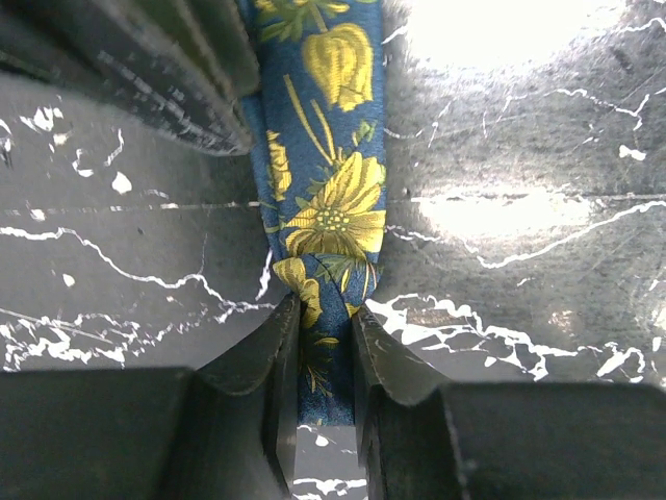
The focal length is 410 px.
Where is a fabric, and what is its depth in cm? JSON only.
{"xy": [315, 117], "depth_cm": 11.8}
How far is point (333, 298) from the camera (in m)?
0.132
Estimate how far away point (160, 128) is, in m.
0.096
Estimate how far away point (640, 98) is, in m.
0.119
